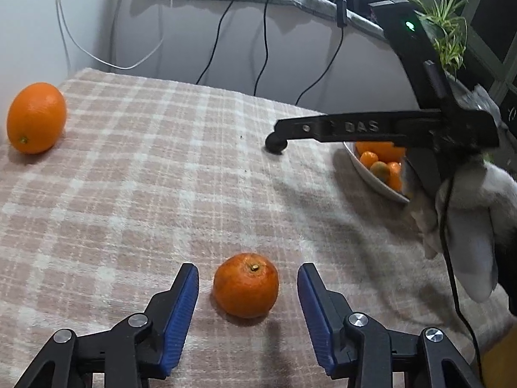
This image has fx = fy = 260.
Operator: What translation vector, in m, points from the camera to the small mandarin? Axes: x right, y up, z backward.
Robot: (-0.001, -0.043, -0.136)
